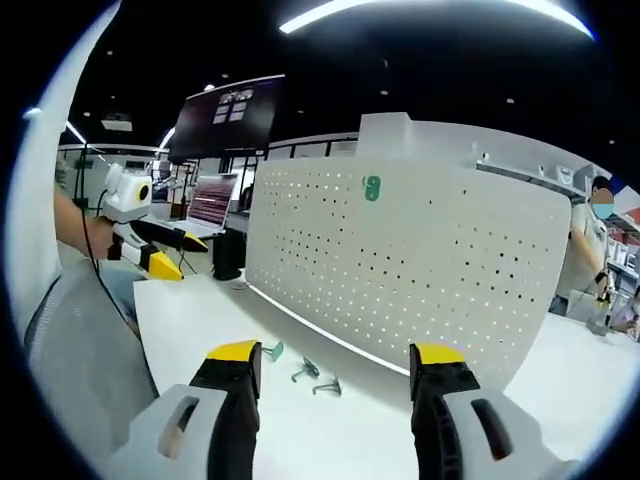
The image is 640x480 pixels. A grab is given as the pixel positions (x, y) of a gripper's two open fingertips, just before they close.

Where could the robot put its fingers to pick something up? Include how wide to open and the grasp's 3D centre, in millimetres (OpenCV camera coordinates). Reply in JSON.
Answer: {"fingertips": [[299, 373], [318, 362]], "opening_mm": 47, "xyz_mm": [-39, 208, 316]}

